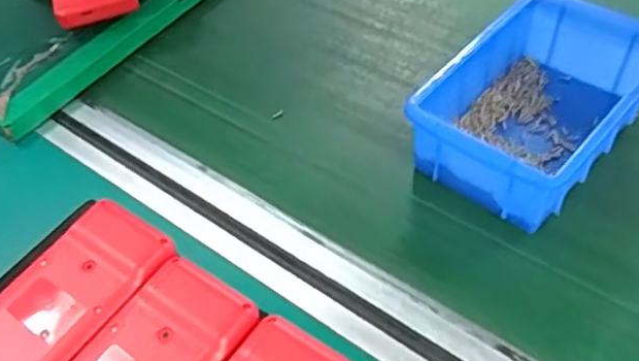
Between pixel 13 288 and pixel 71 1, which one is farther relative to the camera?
pixel 71 1

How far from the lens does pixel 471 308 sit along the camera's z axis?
36.4 centimetres

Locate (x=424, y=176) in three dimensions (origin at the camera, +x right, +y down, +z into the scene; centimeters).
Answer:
(6.6, -0.2, 42.6)

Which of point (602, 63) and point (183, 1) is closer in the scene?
point (602, 63)

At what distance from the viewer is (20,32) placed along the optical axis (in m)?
0.51

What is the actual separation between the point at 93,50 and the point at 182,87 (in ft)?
0.26

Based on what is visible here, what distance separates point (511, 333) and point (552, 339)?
20 mm

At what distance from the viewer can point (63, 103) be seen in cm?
47.8

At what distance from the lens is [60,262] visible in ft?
1.18

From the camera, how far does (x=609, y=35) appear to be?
431 mm

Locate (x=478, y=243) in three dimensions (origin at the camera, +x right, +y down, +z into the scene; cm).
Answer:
(9.1, 3.7, 38.9)

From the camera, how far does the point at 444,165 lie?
15.96 inches

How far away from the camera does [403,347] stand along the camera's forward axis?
1.131ft

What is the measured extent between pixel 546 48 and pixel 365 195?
165 mm

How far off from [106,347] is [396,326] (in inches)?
5.92

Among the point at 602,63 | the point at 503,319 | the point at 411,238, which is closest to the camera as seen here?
the point at 503,319

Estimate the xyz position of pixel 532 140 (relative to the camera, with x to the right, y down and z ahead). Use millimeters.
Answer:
(134, -25, 432)

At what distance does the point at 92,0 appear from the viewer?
49.7 centimetres

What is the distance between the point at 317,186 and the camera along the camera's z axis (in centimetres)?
42.9

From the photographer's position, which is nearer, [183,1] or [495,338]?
[495,338]

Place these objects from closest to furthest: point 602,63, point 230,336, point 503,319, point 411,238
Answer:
point 230,336 < point 503,319 < point 411,238 < point 602,63

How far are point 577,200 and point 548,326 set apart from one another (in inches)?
3.41

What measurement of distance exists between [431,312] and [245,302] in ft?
0.33
